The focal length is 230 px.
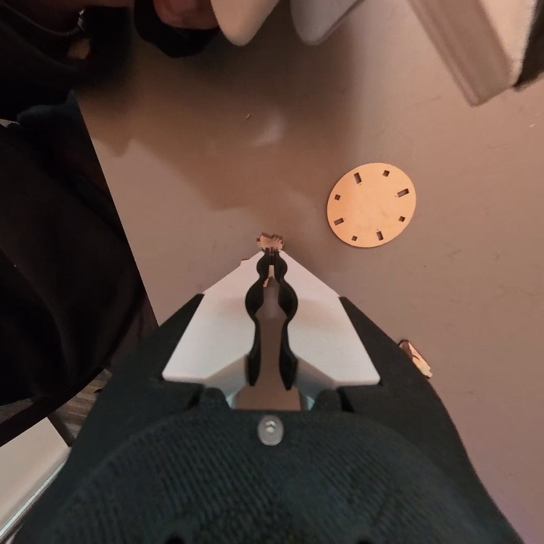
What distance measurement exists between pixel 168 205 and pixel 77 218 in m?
0.138

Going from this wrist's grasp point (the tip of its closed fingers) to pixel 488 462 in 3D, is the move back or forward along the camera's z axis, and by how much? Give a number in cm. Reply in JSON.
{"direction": "forward", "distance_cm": 5.9}

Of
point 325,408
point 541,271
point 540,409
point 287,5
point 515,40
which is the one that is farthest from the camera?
point 540,409

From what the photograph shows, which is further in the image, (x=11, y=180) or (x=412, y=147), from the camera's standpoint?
(x=11, y=180)

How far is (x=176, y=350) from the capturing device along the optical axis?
0.072m

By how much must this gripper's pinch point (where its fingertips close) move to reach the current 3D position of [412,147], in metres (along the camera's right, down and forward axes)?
(0.082, -0.058, -0.020)

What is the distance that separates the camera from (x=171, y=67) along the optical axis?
0.146 m

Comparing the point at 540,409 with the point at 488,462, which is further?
the point at 488,462

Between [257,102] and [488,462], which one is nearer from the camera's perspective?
[257,102]

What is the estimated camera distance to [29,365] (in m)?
0.256

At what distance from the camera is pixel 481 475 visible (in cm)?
22.0

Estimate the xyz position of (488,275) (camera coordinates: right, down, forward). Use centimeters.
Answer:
(14.2, 0.2, 14.9)

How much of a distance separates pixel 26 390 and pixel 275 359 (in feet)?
1.012

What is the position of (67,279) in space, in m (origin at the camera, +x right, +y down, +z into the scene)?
(-0.223, 0.008, 0.249)

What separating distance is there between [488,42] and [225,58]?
0.153 m

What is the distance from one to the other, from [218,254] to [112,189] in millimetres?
105

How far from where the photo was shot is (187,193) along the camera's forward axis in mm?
178

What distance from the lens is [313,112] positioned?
5.41 inches

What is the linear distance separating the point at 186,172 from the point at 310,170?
9.3cm

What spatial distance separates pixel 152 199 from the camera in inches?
7.39

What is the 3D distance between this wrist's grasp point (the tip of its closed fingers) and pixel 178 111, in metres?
0.115

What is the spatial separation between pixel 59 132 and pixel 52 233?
0.143 m

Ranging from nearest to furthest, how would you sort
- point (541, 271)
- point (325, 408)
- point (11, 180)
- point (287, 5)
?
1. point (325, 408)
2. point (287, 5)
3. point (541, 271)
4. point (11, 180)

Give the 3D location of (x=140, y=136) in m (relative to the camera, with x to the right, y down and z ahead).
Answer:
(-0.097, -0.101, 0.169)

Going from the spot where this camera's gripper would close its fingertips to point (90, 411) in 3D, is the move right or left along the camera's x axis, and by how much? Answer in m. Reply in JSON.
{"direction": "left", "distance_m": 0.045}

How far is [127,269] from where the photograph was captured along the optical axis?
0.303 metres

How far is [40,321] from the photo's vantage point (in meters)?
0.247
